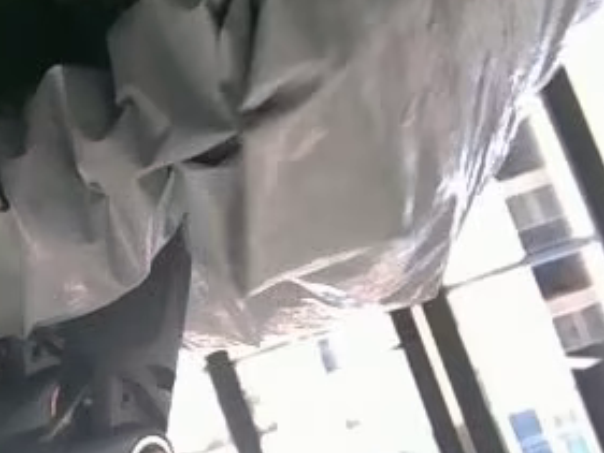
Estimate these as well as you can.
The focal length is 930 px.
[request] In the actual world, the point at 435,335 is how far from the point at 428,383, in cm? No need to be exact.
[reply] Looks like 12 cm.
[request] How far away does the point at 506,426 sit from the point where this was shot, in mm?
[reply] 2377 mm from the camera.
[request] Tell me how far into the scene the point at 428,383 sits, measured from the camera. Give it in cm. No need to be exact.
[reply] The camera is 237 cm from the point at 428,383.
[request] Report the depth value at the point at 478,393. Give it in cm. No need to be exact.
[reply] Roughly 237 cm.
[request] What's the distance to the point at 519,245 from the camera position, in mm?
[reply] The point at 519,245 sits about 2420 mm away.
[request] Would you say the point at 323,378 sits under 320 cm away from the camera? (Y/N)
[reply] Y.
